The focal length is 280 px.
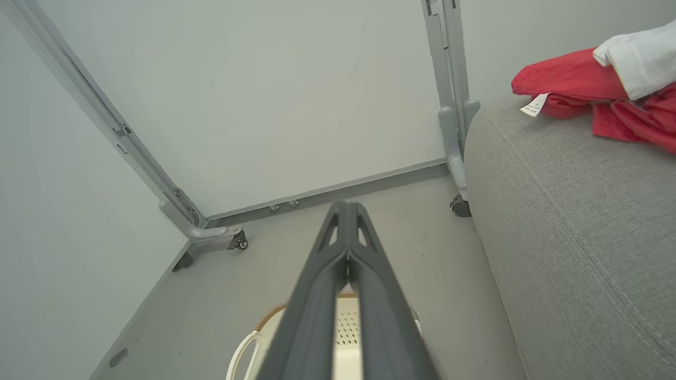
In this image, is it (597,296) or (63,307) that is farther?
(63,307)

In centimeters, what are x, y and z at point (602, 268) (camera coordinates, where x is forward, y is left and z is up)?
(21.3, -20.9, -6.3)

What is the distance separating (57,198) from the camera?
65.1cm

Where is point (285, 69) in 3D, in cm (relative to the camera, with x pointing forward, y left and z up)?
(75.2, 14.3, 32.9)

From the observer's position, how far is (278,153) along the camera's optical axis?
2.971ft

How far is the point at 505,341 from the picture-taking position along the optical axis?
0.479 meters

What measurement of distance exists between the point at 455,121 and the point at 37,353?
3.715 ft

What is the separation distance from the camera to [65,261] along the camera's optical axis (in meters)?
0.640

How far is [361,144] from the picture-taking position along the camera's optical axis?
85.8 centimetres

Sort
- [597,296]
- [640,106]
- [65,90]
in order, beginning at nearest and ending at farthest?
[597,296] → [640,106] → [65,90]

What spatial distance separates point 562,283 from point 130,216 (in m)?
0.998

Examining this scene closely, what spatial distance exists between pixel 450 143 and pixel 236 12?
67.2 centimetres

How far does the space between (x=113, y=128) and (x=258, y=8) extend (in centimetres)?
59.3

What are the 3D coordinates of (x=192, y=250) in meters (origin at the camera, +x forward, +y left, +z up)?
(1.060, 0.558, -0.234)

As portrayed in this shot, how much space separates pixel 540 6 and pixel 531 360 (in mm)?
722

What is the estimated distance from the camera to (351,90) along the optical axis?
0.767 meters

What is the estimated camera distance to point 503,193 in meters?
0.354

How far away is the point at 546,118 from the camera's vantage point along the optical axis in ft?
1.170

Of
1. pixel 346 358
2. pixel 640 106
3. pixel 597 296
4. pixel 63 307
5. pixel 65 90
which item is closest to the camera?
pixel 597 296

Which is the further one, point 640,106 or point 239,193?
point 239,193

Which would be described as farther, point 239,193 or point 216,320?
point 239,193

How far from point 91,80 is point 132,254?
1.787 feet

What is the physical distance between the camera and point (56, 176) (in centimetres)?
65.7
